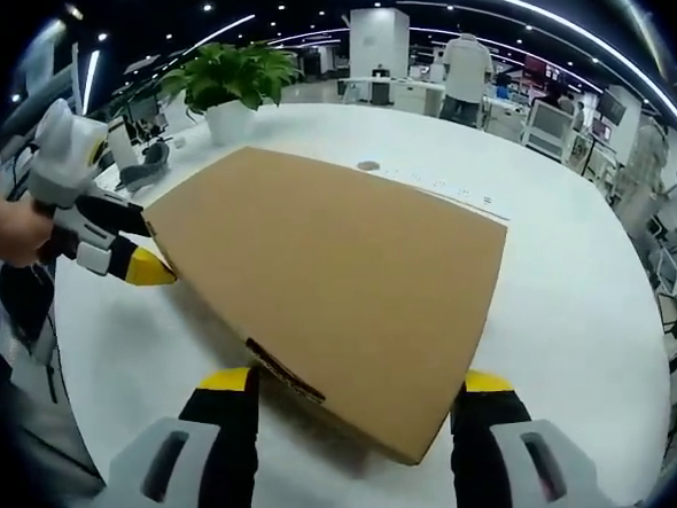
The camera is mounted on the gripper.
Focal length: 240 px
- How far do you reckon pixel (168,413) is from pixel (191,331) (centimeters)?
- 8.4cm
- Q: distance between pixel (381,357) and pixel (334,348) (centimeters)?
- 1.8cm
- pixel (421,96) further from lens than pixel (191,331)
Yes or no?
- yes
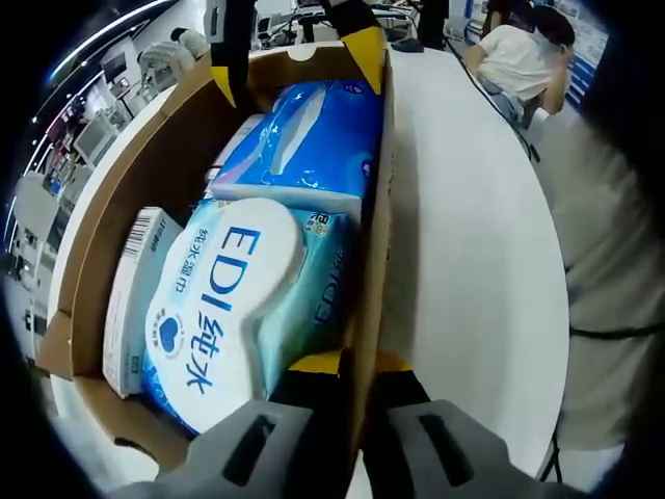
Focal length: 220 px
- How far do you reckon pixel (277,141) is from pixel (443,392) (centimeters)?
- 18.5cm
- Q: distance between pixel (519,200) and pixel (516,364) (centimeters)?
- 15.1cm
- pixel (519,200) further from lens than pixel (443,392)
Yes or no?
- yes
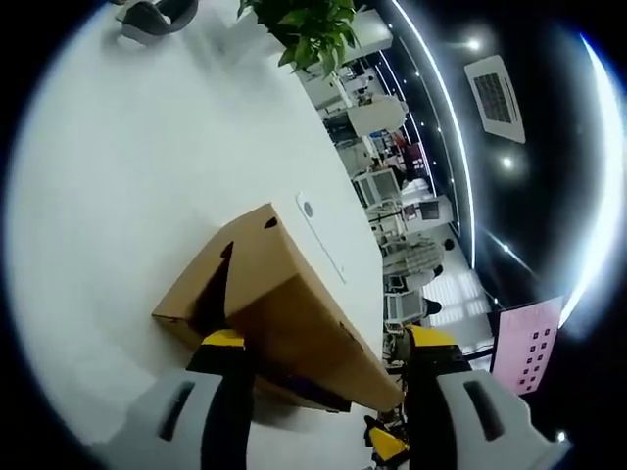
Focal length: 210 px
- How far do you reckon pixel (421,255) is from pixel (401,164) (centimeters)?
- 158.9cm
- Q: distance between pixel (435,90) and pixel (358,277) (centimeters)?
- 495.8cm
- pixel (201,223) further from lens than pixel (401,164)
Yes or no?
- no
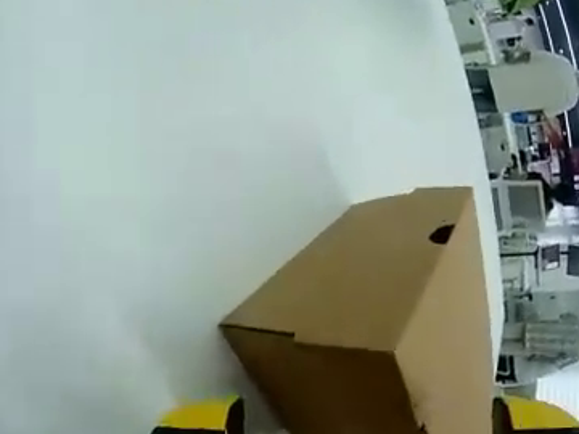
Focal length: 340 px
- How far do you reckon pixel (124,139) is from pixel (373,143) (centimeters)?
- 22.5cm
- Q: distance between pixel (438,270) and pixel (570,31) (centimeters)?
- 669.8cm
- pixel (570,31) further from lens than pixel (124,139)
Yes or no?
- yes
